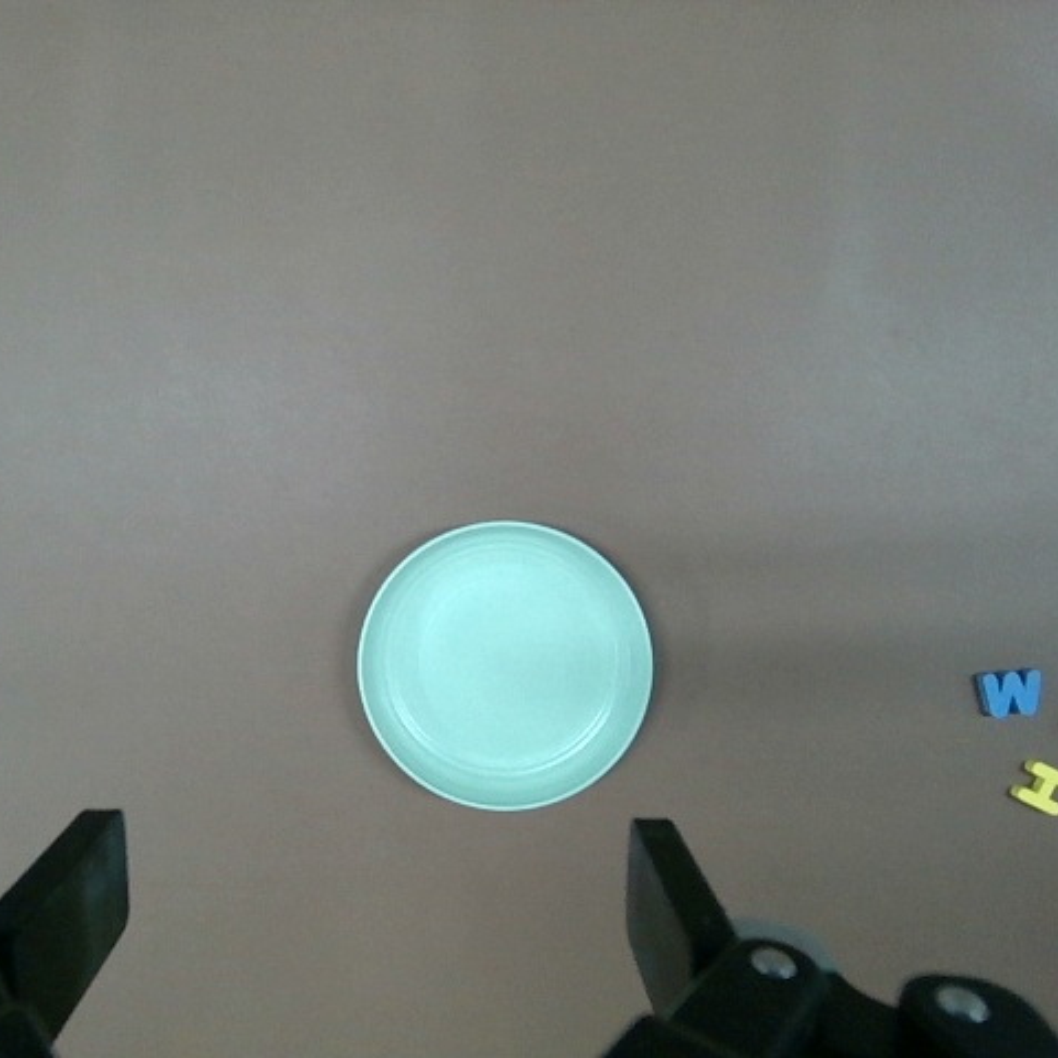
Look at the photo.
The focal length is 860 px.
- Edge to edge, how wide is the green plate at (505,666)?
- About 19.9 centimeters
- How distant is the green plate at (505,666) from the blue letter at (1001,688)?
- About 34.3 centimeters
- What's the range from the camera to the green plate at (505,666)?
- About 60.2 centimeters
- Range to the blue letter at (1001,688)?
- About 58.5 centimeters
